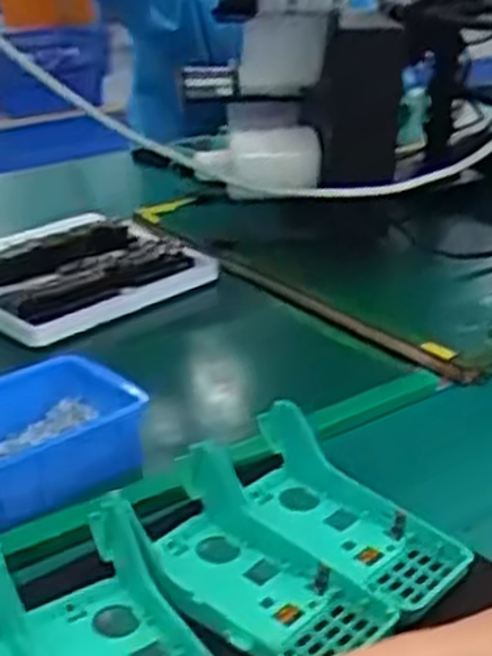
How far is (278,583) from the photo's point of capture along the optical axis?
548 millimetres

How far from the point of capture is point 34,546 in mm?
576

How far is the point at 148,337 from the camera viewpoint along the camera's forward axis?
869mm

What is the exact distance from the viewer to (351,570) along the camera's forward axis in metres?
0.560

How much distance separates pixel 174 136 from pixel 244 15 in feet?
1.601

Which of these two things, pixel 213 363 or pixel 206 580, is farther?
pixel 213 363

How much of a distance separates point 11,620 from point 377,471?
321mm

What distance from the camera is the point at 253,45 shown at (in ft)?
3.032

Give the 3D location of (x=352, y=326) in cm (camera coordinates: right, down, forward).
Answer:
(9.5, 0.0, 85.0)

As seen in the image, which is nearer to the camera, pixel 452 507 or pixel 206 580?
pixel 206 580

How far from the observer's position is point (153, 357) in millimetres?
862

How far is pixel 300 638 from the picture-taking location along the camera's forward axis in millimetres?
512

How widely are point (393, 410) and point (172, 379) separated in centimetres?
21.7

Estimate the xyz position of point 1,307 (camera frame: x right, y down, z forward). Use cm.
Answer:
(-21.4, -1.6, 83.6)

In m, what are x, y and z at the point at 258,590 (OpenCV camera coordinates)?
(0.007, 0.154, 0.541)

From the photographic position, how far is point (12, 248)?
95.2 cm

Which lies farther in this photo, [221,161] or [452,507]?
[221,161]

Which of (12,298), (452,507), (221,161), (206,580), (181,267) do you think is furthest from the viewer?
(221,161)

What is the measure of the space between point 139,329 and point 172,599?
391 mm

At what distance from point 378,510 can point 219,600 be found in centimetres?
13.8

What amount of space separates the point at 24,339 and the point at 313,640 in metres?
0.411

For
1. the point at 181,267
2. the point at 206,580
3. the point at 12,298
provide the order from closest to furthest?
the point at 206,580
the point at 12,298
the point at 181,267

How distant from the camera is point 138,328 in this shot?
2.850 feet
